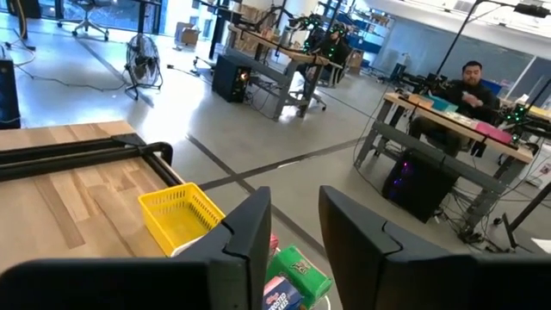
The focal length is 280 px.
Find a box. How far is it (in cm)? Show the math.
Pixel: (186, 35)
Endpoints: (175, 34), (199, 34)
Size in the image = 199 - 175 = 24 px
Physical size ≈ 42.7 cm
Depth = focal length * physical size / size in the image = 280 * 42.7 / 24 = 498.2 cm
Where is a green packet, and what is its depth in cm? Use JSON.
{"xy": [291, 266], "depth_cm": 36.0}
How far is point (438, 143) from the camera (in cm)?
280.9
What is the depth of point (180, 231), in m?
0.516
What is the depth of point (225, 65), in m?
3.518
